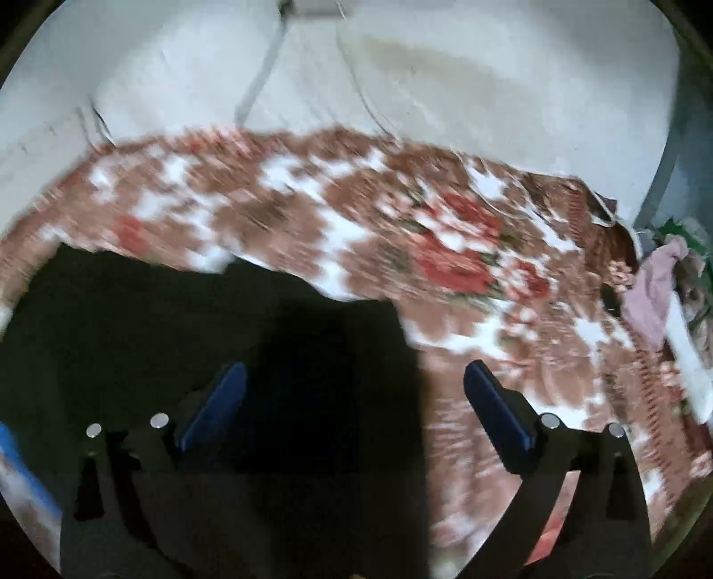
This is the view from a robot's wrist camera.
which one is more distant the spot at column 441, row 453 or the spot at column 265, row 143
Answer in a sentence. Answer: Ranking the spot at column 441, row 453 and the spot at column 265, row 143 by depth, the farther comes out as the spot at column 265, row 143.
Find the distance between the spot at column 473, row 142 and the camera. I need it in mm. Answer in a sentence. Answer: From the look of it, the spot at column 473, row 142 is 592 mm from the camera.
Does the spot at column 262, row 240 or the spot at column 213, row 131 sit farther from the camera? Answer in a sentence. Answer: When the spot at column 262, row 240 and the spot at column 213, row 131 are compared by camera distance, the farther is the spot at column 213, row 131.
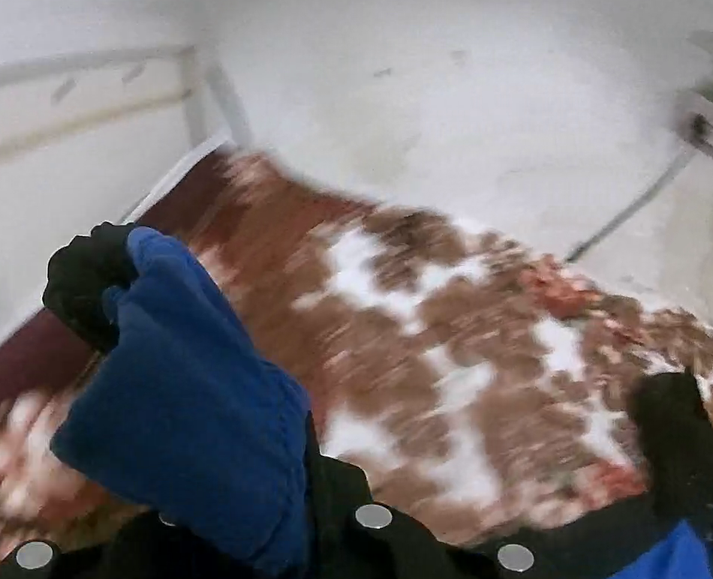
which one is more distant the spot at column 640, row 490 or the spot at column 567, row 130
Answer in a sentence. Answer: Ranking the spot at column 640, row 490 and the spot at column 567, row 130 by depth, the farther comes out as the spot at column 567, row 130.
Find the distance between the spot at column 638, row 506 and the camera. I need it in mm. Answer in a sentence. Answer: From the look of it, the spot at column 638, row 506 is 427 mm from the camera.
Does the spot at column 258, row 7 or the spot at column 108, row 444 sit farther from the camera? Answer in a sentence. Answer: When the spot at column 258, row 7 and the spot at column 108, row 444 are compared by camera distance, the farther is the spot at column 258, row 7.
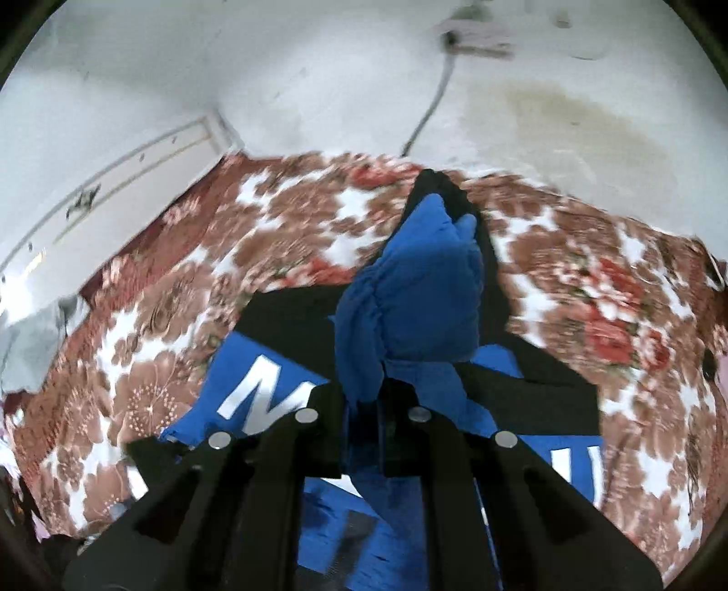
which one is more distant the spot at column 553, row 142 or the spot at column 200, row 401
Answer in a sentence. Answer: Ranking the spot at column 553, row 142 and the spot at column 200, row 401 by depth, the farther comes out as the spot at column 553, row 142.
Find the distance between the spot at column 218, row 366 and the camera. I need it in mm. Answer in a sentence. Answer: From the look of it, the spot at column 218, row 366 is 345 mm from the camera.
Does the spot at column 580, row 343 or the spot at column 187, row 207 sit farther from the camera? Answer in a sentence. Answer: When the spot at column 580, row 343 and the spot at column 187, row 207 are compared by camera distance, the farther is the spot at column 187, row 207.
